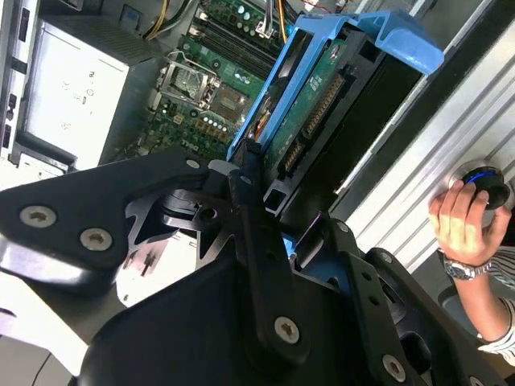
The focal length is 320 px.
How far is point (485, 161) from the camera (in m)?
0.484
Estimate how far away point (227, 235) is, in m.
0.097
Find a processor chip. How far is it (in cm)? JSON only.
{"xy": [229, 102], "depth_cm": 44.2}
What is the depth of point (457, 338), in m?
0.089
